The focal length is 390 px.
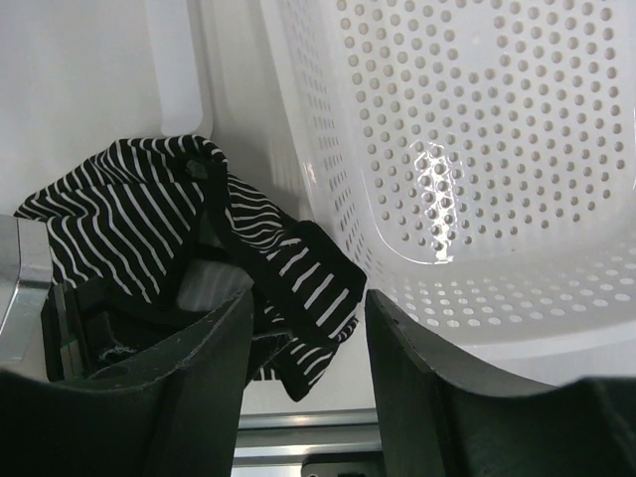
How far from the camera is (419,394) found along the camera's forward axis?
74mm

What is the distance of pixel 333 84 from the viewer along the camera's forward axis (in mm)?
265

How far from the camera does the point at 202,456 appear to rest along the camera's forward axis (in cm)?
8.1

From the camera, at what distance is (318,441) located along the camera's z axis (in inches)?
12.80

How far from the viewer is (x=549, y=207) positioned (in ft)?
0.887

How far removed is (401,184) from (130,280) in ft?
0.647

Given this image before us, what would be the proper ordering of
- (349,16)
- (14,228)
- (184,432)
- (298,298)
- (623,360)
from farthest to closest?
(623,360) → (349,16) → (298,298) → (14,228) → (184,432)

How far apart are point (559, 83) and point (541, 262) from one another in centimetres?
12.1

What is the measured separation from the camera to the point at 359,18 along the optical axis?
0.257 meters

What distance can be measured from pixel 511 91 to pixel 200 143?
8.16 inches

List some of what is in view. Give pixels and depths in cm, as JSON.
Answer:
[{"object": "basket", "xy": [477, 149], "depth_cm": 26.7}]

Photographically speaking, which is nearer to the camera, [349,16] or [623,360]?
[349,16]

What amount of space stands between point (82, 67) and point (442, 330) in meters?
0.306

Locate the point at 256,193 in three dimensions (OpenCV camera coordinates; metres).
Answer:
(-0.040, -0.032, 0.255)

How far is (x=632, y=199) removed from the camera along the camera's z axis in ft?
0.858

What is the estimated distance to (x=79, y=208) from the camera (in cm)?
26.7

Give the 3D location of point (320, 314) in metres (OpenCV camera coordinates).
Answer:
(0.001, 0.034, 0.183)

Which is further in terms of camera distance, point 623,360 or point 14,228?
point 623,360
